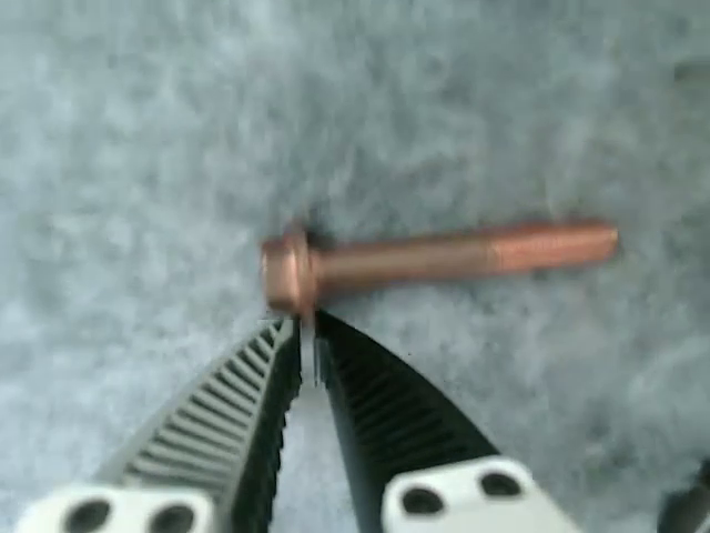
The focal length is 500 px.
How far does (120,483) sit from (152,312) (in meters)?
0.05

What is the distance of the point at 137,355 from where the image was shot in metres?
0.12

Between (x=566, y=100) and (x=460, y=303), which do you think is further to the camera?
(x=460, y=303)

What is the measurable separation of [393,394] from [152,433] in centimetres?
4.4

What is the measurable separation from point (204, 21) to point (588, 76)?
6.8 centimetres

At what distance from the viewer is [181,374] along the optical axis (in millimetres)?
128

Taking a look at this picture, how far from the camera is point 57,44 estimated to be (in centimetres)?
8.5

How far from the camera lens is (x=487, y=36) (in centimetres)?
8.7

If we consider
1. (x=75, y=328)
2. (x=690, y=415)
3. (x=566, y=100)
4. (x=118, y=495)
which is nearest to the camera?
(x=118, y=495)

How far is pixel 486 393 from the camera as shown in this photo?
0.14 metres

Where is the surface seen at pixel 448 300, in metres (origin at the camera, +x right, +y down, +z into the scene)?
(0.022, 0.008, 0.118)

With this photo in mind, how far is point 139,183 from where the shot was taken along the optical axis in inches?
3.92

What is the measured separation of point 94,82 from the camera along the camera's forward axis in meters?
0.09

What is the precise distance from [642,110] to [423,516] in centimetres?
8.3

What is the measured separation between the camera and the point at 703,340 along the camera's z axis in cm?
12.8

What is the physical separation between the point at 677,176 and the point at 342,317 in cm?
7.7

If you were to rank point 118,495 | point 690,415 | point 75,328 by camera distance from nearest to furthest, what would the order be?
point 118,495
point 75,328
point 690,415

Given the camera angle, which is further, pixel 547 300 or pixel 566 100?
pixel 547 300

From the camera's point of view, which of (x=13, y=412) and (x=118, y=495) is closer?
(x=118, y=495)

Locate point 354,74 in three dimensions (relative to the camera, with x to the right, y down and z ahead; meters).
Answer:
(0.000, -0.034, 0.090)

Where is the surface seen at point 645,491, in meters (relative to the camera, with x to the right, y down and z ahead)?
(0.096, 0.074, 0.166)

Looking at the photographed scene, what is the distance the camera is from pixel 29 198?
0.10 metres

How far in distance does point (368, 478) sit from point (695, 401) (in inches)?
4.37
